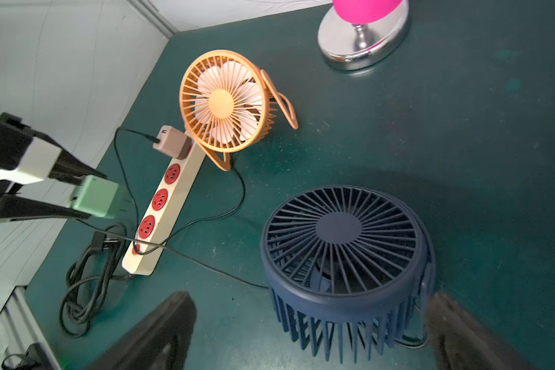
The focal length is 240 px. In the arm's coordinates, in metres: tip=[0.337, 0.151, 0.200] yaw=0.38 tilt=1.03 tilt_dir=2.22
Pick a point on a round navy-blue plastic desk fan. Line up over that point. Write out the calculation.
Round navy-blue plastic desk fan: pixel (348, 252)
Where the gripper would land: (352, 311)
Offset right in the picture ≈ -0.004 m
Offset up in the picture ≈ 0.037 m
Picture right, in the arm's axes = (cos(yaw), sin(yaw)) = (cos(0.38), sin(0.38)) = (0.929, 0.371)
Picture up, in the arm's axes = (-sin(yaw), cos(yaw)) = (-0.371, 0.929)
Move = offset right · picture right + offset up · picture up = -0.004 · (0.929, 0.371) + 0.037 · (-0.371, 0.929) = (-0.017, 0.033) m
New position = tip + move = (0.337, 0.151) + (-0.017, 0.033) = (0.320, 0.184) m
Distance to move = √((-0.017)² + 0.033²) = 0.037 m
Lined up before the move (within 0.02 m)? 0.037 ≥ 0.02, so no
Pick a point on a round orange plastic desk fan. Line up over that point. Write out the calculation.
Round orange plastic desk fan: pixel (228, 96)
Where the gripper would land: (352, 311)
Offset right in the picture ≈ -0.159 m
Offset up in the picture ≈ 0.249 m
Picture right, in the arm's axes = (cos(yaw), sin(yaw)) = (cos(0.38), sin(0.38)) = (0.929, 0.371)
Picture up, in the arm's axes = (-sin(yaw), cos(yaw)) = (-0.371, 0.929)
Move = offset right · picture right + offset up · picture up = -0.159 · (0.929, 0.371) + 0.249 · (-0.371, 0.929) = (-0.240, 0.172) m
New position = tip + move = (0.337, 0.151) + (-0.240, 0.172) = (0.097, 0.323) m
Distance to move = √((-0.240)² + 0.172²) = 0.295 m
Lined up before the move (within 0.02 m)? 0.295 ≥ 0.02, so no
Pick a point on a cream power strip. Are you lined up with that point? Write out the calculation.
Cream power strip: pixel (165, 207)
Where the gripper would land: (352, 311)
Offset right in the picture ≈ -0.328 m
Offset up in the picture ≈ 0.143 m
Picture right, in the arm's axes = (cos(yaw), sin(yaw)) = (cos(0.38), sin(0.38)) = (0.929, 0.371)
Picture up, in the arm's axes = (-sin(yaw), cos(yaw)) = (-0.371, 0.929)
Move = offset right · picture right + offset up · picture up = -0.328 · (0.929, 0.371) + 0.143 · (-0.371, 0.929) = (-0.358, 0.011) m
New position = tip + move = (0.337, 0.151) + (-0.358, 0.011) = (-0.021, 0.162) m
Distance to move = √((-0.358)² + 0.011²) = 0.358 m
Lined up (within 0.02 m)? 0.358 ≥ 0.02, so no
